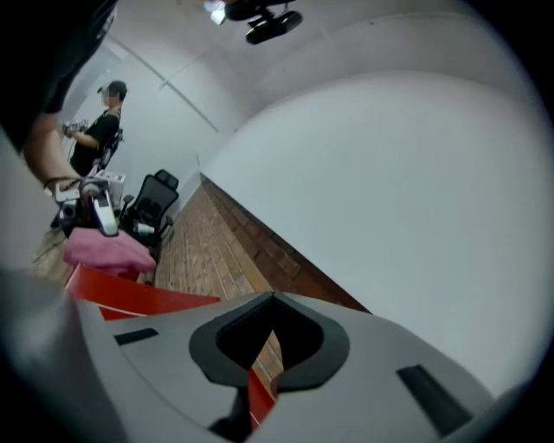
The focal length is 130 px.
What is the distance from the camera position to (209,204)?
112.5 centimetres

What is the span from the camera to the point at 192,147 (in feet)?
5.49

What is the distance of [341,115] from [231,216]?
784 millimetres

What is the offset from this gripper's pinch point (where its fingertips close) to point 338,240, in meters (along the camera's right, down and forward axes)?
(0.119, -0.034, 0.105)

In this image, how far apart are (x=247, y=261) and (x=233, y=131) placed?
235.8 centimetres

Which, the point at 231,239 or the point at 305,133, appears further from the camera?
the point at 231,239

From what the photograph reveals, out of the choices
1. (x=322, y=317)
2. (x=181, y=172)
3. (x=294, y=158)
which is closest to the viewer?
(x=322, y=317)

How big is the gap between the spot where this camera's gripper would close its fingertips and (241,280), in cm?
41.1

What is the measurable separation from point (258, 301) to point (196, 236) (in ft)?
3.38

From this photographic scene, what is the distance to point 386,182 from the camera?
204mm

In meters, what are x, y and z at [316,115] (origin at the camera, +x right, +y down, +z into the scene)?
(0.237, -0.635, 0.572)

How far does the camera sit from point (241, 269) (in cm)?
50.6

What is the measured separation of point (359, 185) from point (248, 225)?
19.55 inches

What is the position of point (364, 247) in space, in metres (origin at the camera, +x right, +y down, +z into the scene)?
(0.144, 0.028, 0.181)

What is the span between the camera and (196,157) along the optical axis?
1767 millimetres

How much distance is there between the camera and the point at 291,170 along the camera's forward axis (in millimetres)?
404

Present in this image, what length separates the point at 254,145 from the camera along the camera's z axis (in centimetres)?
82.1

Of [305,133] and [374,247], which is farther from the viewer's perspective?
[305,133]

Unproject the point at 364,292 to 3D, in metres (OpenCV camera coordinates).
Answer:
(0.128, 0.089, 0.151)

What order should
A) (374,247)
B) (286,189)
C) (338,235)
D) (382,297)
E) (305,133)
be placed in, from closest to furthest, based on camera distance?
(382,297), (374,247), (338,235), (286,189), (305,133)

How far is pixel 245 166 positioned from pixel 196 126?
1.89 meters

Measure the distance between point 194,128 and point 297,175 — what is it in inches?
89.72

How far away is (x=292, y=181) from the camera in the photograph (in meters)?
0.37

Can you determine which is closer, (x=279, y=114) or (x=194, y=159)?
(x=279, y=114)

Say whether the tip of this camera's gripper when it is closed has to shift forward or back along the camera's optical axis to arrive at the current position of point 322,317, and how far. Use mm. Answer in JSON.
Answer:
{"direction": "back", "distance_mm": 43}

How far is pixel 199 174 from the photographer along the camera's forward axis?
6.198 feet

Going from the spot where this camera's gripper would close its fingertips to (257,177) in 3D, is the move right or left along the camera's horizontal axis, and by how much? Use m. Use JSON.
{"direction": "left", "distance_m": 0.059}
